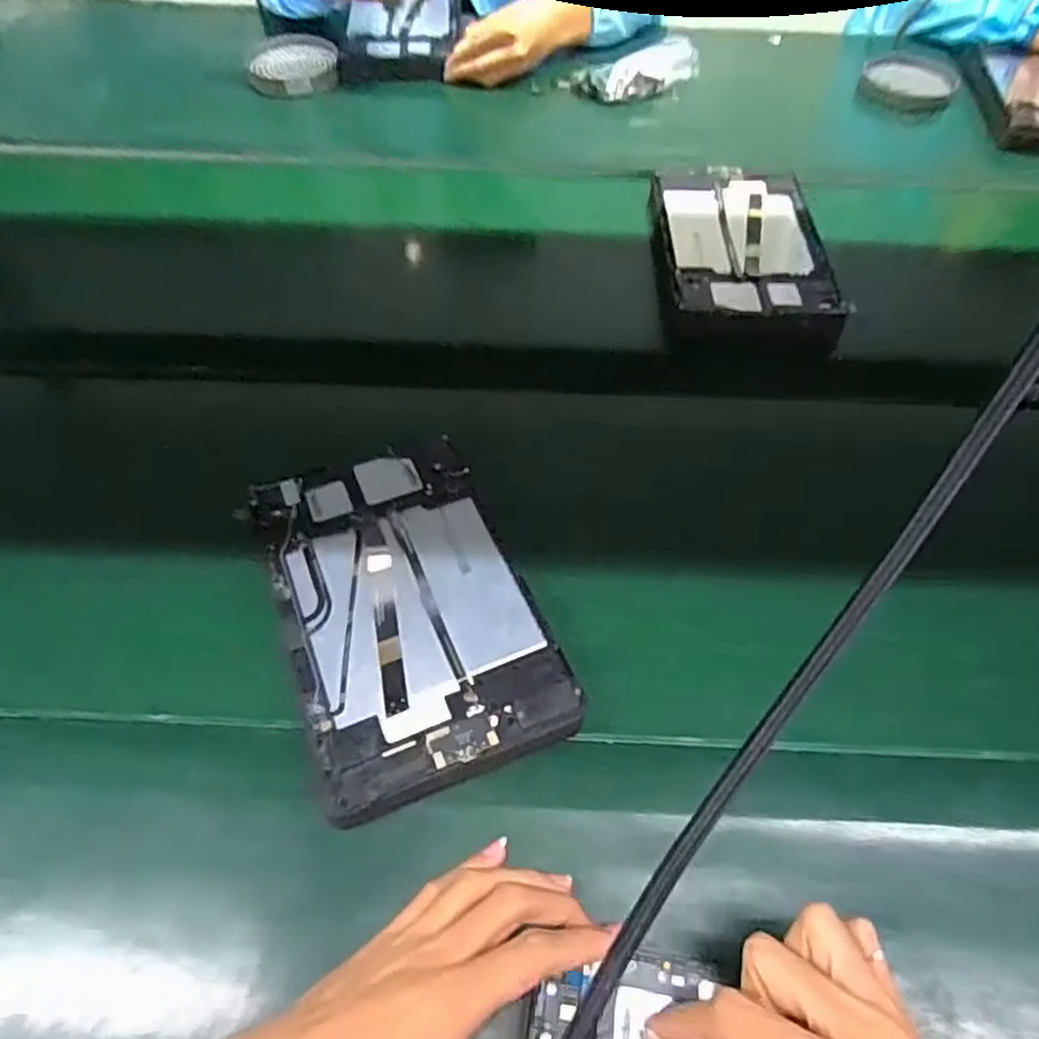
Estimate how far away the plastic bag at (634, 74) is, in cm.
86.1
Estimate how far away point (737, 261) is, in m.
0.67
